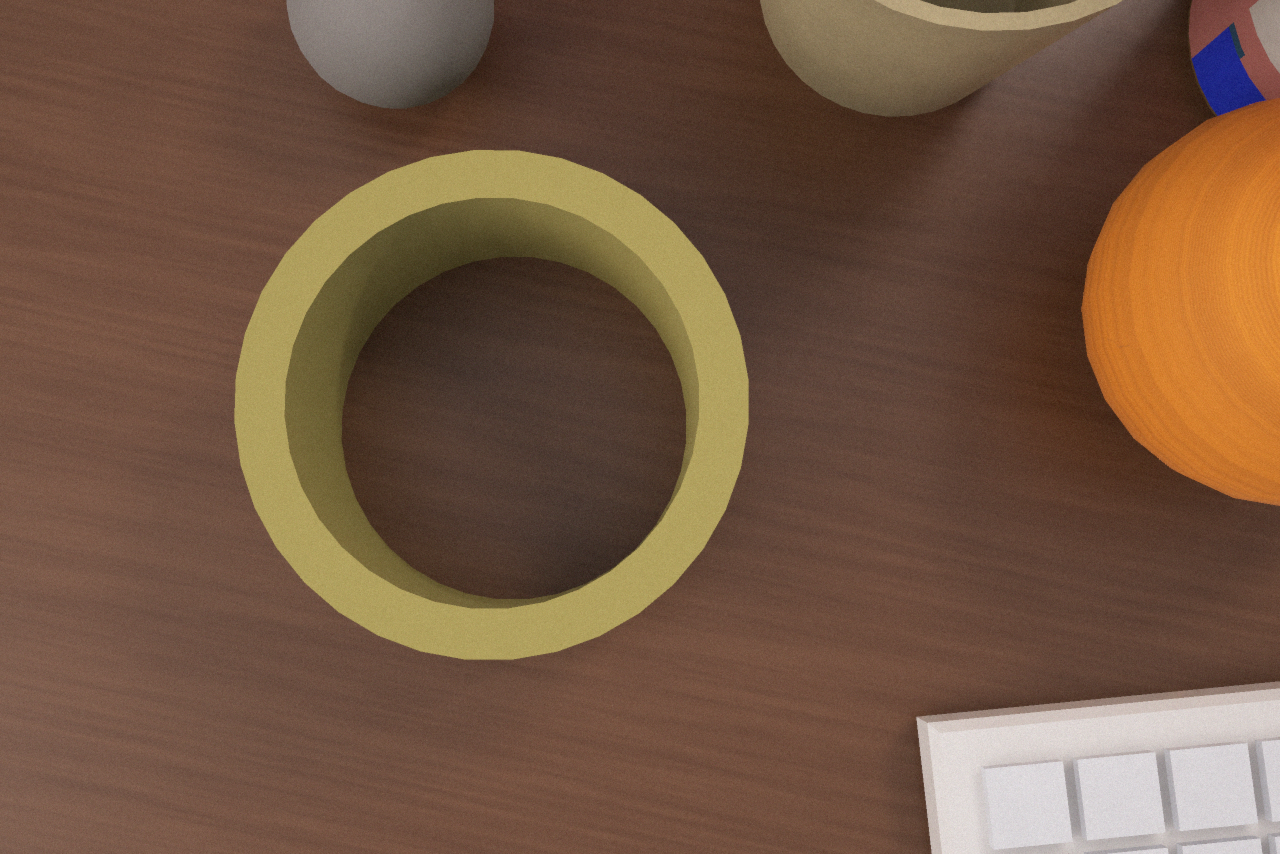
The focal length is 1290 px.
Any idea how wide the roll of tape is? Answer: 9.4 centimeters.
